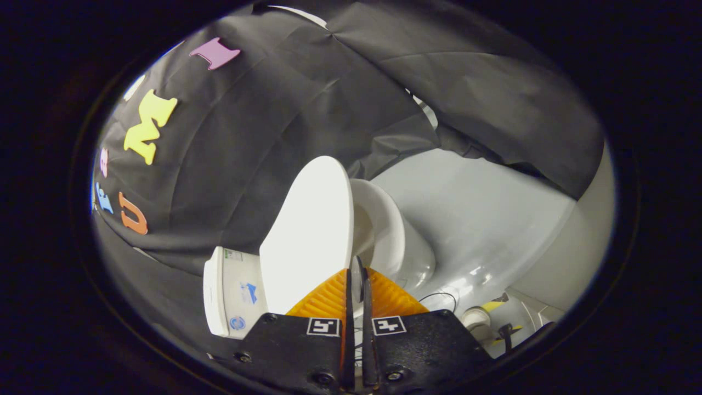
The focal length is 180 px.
the point at 418,120 camera range	68.2 centimeters.
the point at 210,219 depth value	77.0 centimeters.
greater camera distance (the toilet tank @ 232,293, the point at 214,237)	The point at 214,237.
